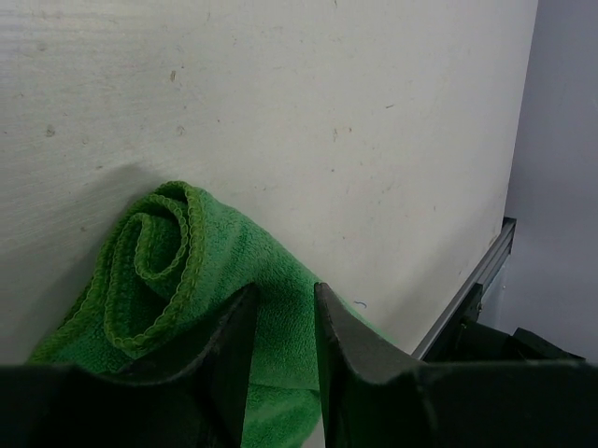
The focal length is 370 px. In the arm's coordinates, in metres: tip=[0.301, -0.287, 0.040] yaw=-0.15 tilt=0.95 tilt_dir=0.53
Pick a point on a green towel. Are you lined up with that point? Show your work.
Green towel: at (181, 251)
Going straight down, the gripper lands at: (280, 285)
Error right in the picture ≈ -0.041 m
Error up in the picture ≈ 0.025 m
Picture right, in the arm's axes = (cos(yaw), sin(yaw)) = (cos(-0.15), sin(-0.15)) = (0.989, -0.149)
Picture up, in the arm's axes = (-sin(yaw), cos(yaw)) = (0.149, 0.989)
Move = error right * picture right + error up * picture up = -0.041 * (0.989, -0.149) + 0.025 * (0.149, 0.989) = (-0.037, 0.031) m
Target = tip + move = (0.301, -0.287) + (-0.037, 0.031) = (0.264, -0.256) m
Length of the move = sqrt((-0.037)^2 + 0.031^2) = 0.048 m
Lined up (within 0.02 m)? 0.048 >= 0.02, so no
